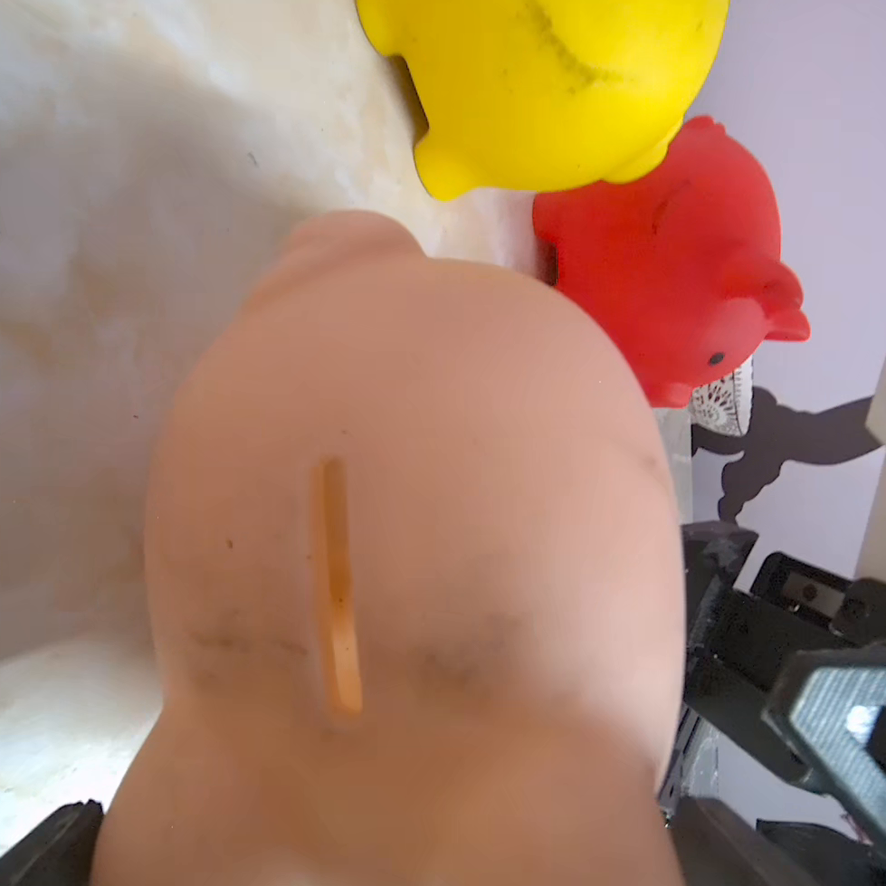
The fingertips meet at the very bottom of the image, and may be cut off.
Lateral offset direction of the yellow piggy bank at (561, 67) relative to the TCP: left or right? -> right
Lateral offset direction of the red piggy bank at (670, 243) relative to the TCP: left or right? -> right
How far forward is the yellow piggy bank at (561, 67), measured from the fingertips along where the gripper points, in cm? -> approx. 14 cm
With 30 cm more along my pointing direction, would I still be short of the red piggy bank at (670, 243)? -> no
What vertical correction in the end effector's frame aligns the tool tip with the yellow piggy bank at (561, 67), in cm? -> up: 11 cm
